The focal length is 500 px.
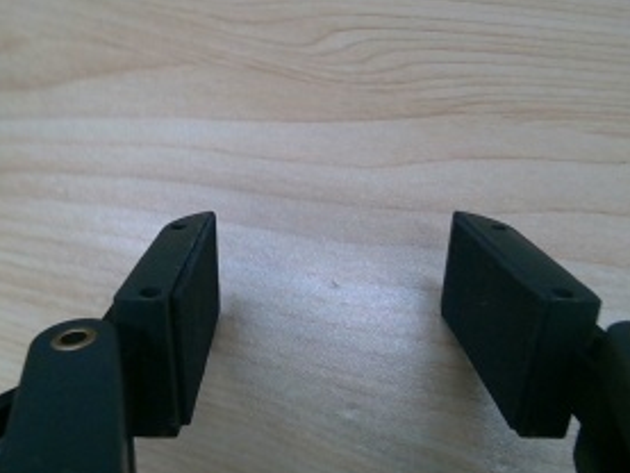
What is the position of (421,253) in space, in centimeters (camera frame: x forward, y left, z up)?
(11.7, -2.5, -0.4)

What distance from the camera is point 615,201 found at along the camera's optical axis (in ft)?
0.405

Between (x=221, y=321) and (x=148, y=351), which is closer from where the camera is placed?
(x=148, y=351)

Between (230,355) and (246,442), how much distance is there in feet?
0.059

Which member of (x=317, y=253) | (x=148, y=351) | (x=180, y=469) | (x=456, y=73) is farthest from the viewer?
(x=456, y=73)

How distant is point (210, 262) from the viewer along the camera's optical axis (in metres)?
0.090

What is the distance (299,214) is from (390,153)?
3.0cm

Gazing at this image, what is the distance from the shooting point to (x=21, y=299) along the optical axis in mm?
113

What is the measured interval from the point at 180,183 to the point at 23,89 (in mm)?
64

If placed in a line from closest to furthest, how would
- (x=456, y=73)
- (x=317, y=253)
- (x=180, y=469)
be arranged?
(x=180, y=469) < (x=317, y=253) < (x=456, y=73)

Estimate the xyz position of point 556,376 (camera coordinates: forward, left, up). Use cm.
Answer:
(7.1, -3.4, -2.0)

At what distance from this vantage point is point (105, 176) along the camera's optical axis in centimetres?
13.0

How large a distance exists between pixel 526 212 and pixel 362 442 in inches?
2.65

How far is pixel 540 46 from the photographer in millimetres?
151

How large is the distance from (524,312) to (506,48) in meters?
0.108

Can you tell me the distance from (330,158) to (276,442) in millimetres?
71

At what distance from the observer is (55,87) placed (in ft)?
0.479

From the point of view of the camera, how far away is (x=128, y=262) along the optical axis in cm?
11.7

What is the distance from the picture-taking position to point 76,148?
0.134 metres

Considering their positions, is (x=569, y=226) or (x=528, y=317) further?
(x=569, y=226)

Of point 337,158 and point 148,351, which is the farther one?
point 337,158

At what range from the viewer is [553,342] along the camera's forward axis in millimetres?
69

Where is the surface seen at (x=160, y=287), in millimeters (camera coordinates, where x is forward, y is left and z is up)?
(69, 22, -7)
